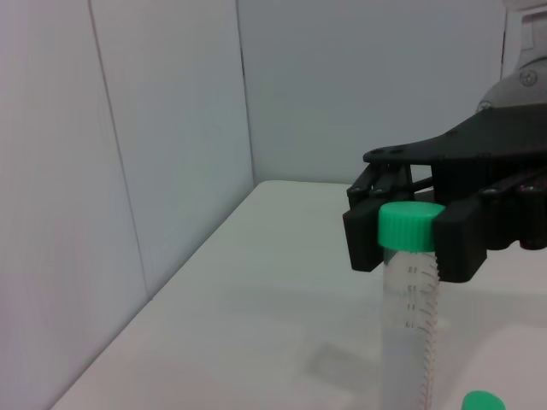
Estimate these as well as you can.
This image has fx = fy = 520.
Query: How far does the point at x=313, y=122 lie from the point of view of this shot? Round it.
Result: Estimated at 0.84 meters.
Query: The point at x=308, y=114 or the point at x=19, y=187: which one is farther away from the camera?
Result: It's the point at x=308, y=114.
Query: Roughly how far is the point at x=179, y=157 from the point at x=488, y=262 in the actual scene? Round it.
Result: About 0.38 meters.
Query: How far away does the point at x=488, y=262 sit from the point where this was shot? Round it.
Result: That's 0.61 meters.
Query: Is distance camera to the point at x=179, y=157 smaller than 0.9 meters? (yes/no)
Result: Yes
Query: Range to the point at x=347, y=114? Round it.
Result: About 0.82 meters.
